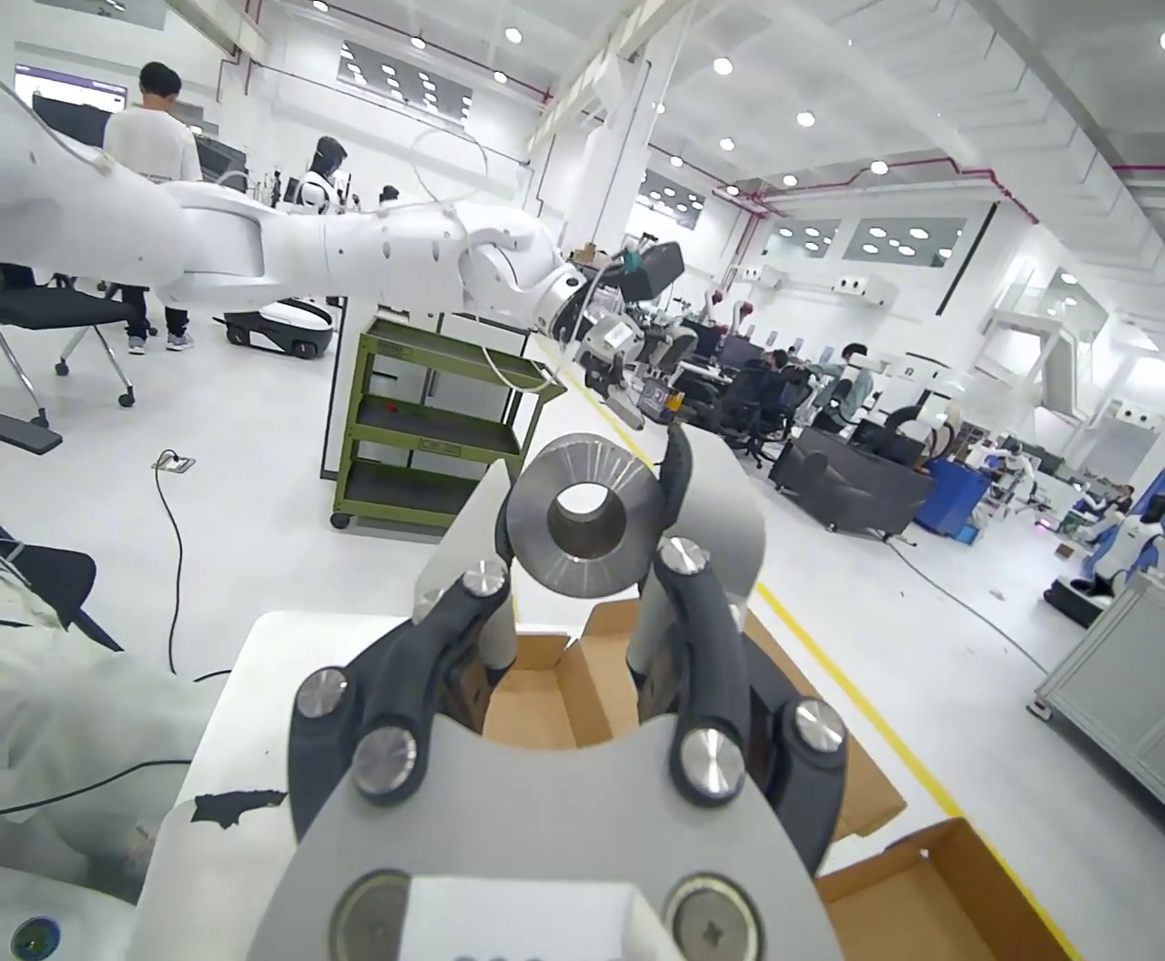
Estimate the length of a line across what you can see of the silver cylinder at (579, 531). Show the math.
True size: about 4.0 cm
Edge pixels: (558, 593), (610, 442)
Size in the image = sqrt((610 - 558)^2 + (593 - 442)^2) = 160 px
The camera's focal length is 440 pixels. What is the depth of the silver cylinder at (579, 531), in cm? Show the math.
Distance = focal length * true size / size in the image = 440 * 4.0 / 160 = 11.0 cm
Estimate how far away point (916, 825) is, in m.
1.17
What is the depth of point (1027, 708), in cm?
181.3
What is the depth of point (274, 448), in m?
1.92
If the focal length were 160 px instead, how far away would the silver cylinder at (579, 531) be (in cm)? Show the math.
Distance = focal length * true size / size in the image = 160 * 4.0 / 160 = 4.0 cm
